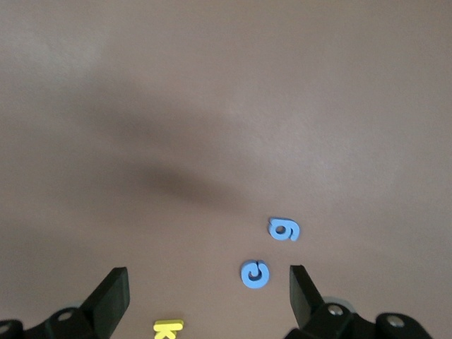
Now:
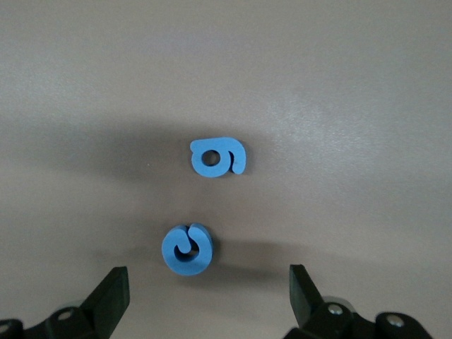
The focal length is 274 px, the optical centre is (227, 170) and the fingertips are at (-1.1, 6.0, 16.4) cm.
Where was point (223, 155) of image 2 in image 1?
[287, 230]
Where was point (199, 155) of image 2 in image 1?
[275, 226]
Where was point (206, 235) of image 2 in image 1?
[269, 269]
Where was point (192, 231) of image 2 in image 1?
[261, 265]
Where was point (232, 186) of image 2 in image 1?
[287, 246]
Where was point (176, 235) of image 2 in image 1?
[251, 266]
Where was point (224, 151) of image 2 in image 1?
[288, 228]
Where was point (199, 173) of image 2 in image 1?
[272, 236]
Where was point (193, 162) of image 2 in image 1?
[270, 230]
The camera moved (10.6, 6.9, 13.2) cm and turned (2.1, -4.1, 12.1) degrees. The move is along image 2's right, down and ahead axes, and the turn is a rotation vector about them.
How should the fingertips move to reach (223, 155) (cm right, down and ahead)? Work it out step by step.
Same point in image 1: (287, 230)
Lens distortion: small
Without the rotation = (287, 230) rotated by (-2.1, 4.1, -12.1) degrees = (321, 225)
Shift in x = 321 - 223 = 98 px
Pixels from centre = 321 - 227 = 94 px
Depth = (focal length · move right - pixels from centre · move ahead) / shift = (274 · 10.6 - 94 · 13.2) / 98 = (2904.4 - 1240.8) / 98 = 1663.6 / 98 = 17.0 cm
Right of the camera = (x - centre x) · depth / focal length = (223 - 227) · 17.0 / 274 = -0.2 cm
Down from the camera = (y - centre y) · depth / focal length = (155 - 170) · 17.0 / 274 = -0.9 cm
From the fingertips = (right, down, depth) - fingertips = (-0.2, -0.9, 17.0) - (-1.1, 6.0, 16.4) = (0.9, -6.9, 0.6) cm
Between the fingers? no
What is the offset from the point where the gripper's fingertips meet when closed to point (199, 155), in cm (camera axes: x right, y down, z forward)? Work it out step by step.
Same point in image 1: (275, 226)
Lens distortion: small
Without the rotation = (275, 226) rotated by (-2.1, 4.1, -12.1) degrees = (308, 224)
Shift in x = 308 - 199 = 109 px
Pixels from centre = 308 - 227 = 81 px
Depth = (focal length · move right - pixels from centre · move ahead) / shift = (274 · 10.6 - 81 · 13.2) / 109 = (2904.4 - 1069.2) / 109 = 1835.2 / 109 = 16.8 cm
Right of the camera = (x - centre x) · depth / focal length = (199 - 227) · 16.8 / 274 = -1.7 cm
Down from the camera = (y - centre y) · depth / focal length = (155 - 170) · 16.8 / 274 = -0.9 cm
From the fingertips = (right, down, depth) - fingertips = (-1.7, -0.9, 16.8) - (-1.1, 6.0, 16.4) = (-0.6, -6.9, 0.4) cm
Between the fingers? no
